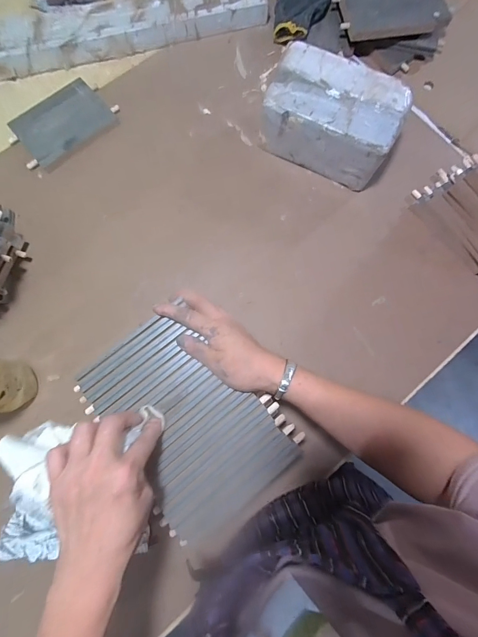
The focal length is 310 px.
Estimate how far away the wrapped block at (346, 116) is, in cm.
50.3
